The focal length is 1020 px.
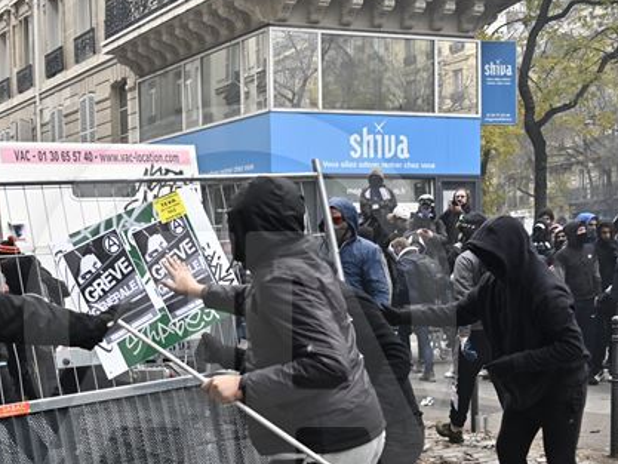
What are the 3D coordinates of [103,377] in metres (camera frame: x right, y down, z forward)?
(-0.89, 0.63, 4.36)

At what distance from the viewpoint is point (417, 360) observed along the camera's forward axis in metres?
15.3

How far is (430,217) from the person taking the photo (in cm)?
1608

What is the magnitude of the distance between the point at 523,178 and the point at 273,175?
52035 millimetres

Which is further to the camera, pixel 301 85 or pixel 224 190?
pixel 301 85

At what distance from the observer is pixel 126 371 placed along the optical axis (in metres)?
4.37

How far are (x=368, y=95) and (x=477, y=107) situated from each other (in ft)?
9.65

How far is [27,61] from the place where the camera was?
119 feet

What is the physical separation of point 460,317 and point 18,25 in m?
34.4

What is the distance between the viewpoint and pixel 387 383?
4.41 meters

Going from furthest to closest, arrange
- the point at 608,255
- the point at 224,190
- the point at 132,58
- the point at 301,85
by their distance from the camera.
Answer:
the point at 132,58 → the point at 301,85 → the point at 608,255 → the point at 224,190

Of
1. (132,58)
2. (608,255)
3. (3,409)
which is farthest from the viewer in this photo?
(132,58)

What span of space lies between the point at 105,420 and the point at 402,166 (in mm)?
20770

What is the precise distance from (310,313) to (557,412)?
2453mm

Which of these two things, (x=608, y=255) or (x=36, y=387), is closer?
(x=36, y=387)

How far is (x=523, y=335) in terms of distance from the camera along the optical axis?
5.38m

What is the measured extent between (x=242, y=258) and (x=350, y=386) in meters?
0.59

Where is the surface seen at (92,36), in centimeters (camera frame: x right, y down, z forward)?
(-658, -590, 3126)

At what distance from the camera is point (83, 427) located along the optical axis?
415cm

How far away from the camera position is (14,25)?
3746cm

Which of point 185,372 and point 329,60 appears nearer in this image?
point 185,372

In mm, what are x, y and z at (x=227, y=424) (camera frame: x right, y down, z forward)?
(-365, 864, 4521)

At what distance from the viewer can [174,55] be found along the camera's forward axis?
2688cm
